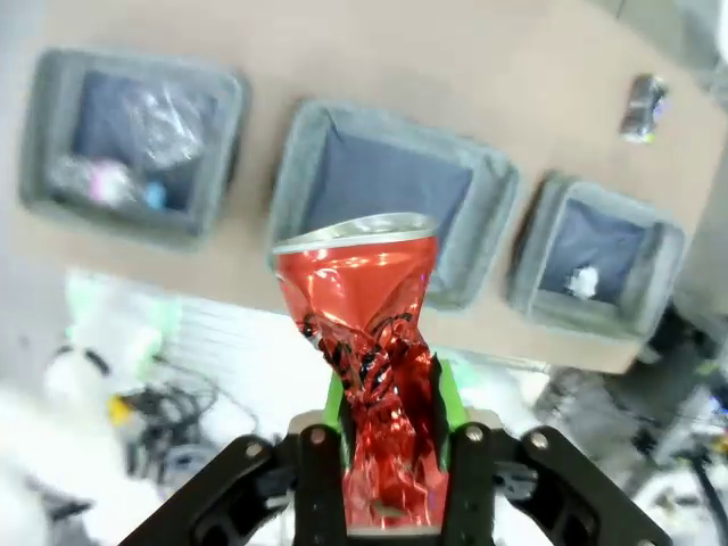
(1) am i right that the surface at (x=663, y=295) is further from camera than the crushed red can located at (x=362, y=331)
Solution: yes
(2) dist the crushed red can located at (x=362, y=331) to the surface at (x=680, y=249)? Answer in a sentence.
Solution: It comes to 0.694 m.
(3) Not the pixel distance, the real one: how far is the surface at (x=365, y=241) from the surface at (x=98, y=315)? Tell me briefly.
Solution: Somewhere around 0.712 m.
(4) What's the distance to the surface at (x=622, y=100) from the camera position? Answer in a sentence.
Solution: I'd estimate 0.526 m.
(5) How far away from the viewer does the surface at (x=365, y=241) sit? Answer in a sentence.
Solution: The depth is 0.115 m.
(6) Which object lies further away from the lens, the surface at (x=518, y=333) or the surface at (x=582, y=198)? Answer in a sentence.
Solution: The surface at (x=518, y=333) sits farther back.
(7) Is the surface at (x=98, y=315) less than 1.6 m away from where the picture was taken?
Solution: yes
